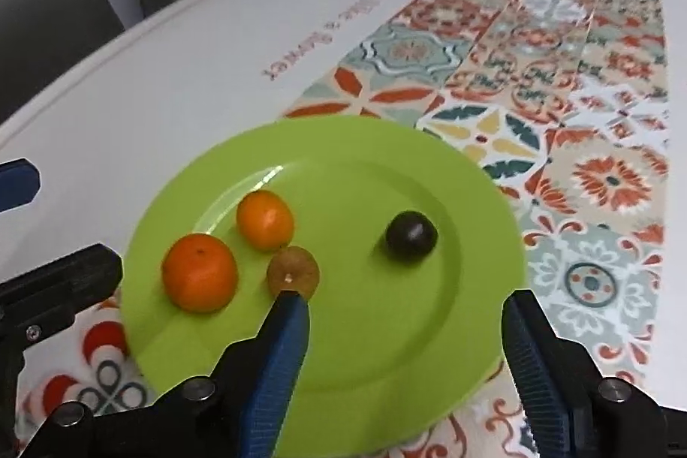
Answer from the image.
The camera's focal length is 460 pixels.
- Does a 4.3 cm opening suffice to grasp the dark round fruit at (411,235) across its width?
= Yes.
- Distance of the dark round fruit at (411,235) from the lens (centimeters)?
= 23.4
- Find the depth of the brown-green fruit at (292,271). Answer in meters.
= 0.212
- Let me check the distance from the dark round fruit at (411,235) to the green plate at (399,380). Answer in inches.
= 2.9
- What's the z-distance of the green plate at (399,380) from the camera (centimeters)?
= 18.9
